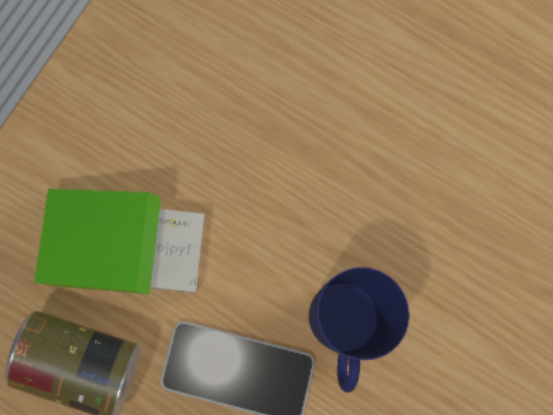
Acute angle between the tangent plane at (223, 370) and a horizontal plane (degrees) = 0
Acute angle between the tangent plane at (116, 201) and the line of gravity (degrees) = 68
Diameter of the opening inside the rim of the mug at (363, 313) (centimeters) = 8
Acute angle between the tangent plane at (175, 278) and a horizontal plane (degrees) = 0
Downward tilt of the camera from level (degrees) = 79
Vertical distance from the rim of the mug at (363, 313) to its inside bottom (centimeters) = 10
